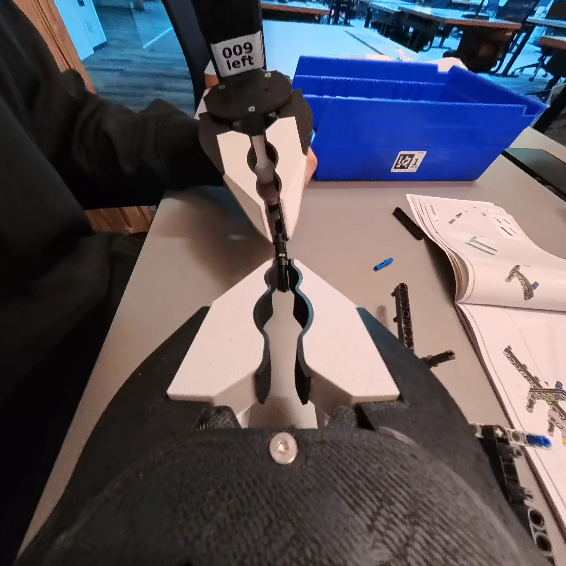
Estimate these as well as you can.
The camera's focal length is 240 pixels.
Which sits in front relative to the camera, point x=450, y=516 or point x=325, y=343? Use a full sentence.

Comparing point x=450, y=516 and point x=325, y=343, the smaller distance from the camera belongs to point x=450, y=516.

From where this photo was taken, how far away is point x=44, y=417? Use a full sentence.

Point x=44, y=417 lies at roughly 6.0 inches from the camera.

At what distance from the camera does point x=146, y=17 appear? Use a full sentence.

Point x=146, y=17 appears at a camera distance of 157.0 inches.

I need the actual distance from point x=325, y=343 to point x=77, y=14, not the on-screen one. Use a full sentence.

The distance separating point x=325, y=343 and point x=77, y=14 is roughly 212.9 inches.

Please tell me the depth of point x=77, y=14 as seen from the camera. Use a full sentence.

The camera sees point x=77, y=14 at a depth of 123.1 inches.

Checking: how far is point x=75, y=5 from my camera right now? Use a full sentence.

The camera sees point x=75, y=5 at a depth of 121.2 inches.

